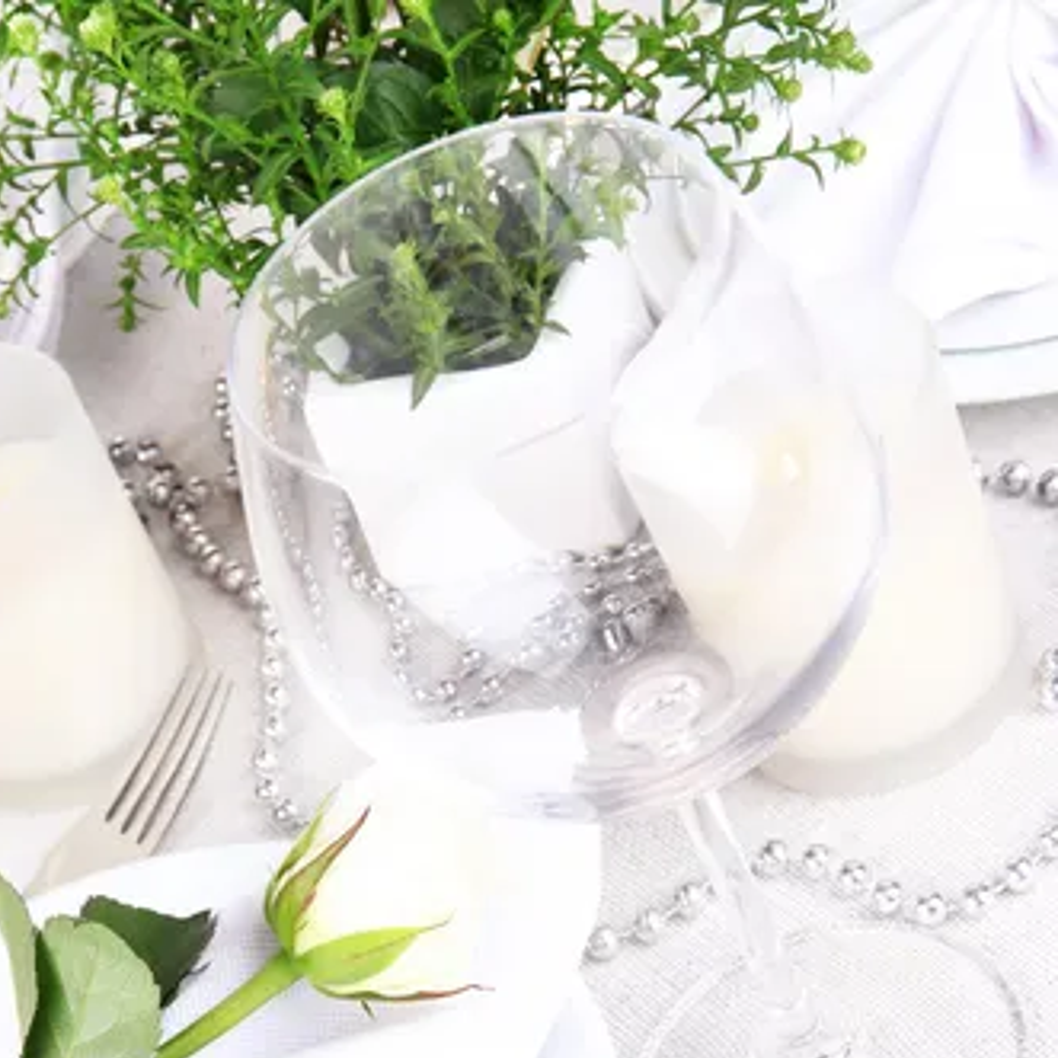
1. I'm trying to tell which is farther from the camera, the silver fork or the wine glass at <615, 612>.
the silver fork
2. Could you work out the distance between the glass votive holder at <918, 583> and the wine glass at <615, 612>?
12.6 centimeters
3. Camera-to-pixel <890, 768> range?
71.6 centimeters
4. the depth at the glass votive holder at <918, 583>?
69.3 centimeters
5. I'd like the distance from the camera to pixel <698, 468>.
57.5 centimeters
6. How far is pixel <829, 525> from me, looking through this camera?
57.9 centimeters
7. Guess how far pixel <238, 621> is from the lens.
81.1 centimeters
8. Determine the distance from the silver fork at <145, 784> to pixel <698, 468>.
21.9 centimeters
